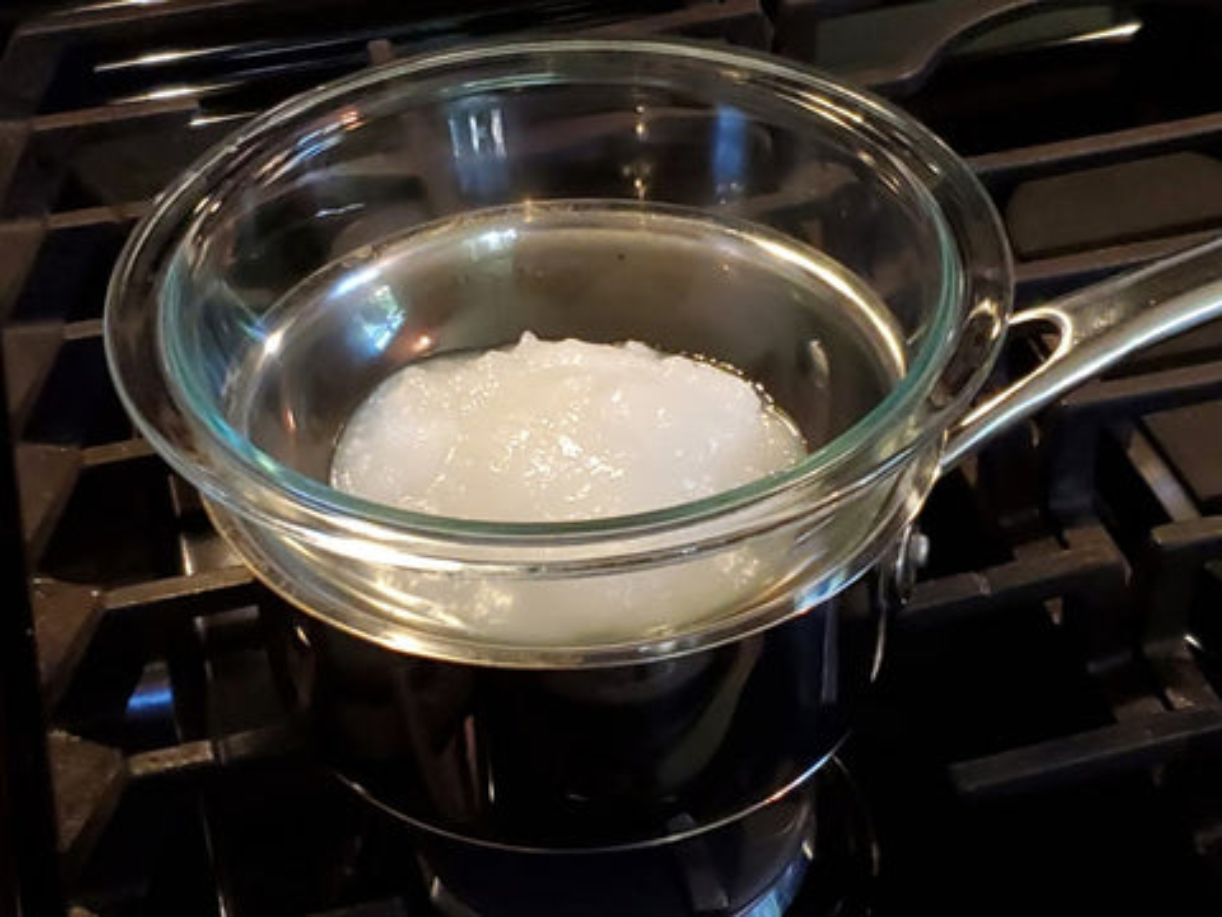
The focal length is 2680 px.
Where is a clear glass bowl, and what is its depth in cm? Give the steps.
Location: (566, 255)
Opposite edges: (108, 355), (1009, 301)
Size in the image = √((1009 − 108)² + (355 − 301)²) = 903 px
Actual size ≈ 24.2 cm
Depth = focal length × actual size / size in the image = 2680 × 24.2 / 903 = 71.8 cm
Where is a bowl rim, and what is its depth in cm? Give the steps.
Location: (594, 536)
Opposite edges: (120, 383), (1006, 314)
Size in the image = √((1006 − 120)² + (383 − 314)²) = 889 px
Actual size ≈ 20.3 cm
Depth = focal length × actual size / size in the image = 2680 × 20.3 / 889 = 61.2 cm
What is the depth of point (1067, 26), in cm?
89.6
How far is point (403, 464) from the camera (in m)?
0.67
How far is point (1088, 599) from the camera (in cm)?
69.6
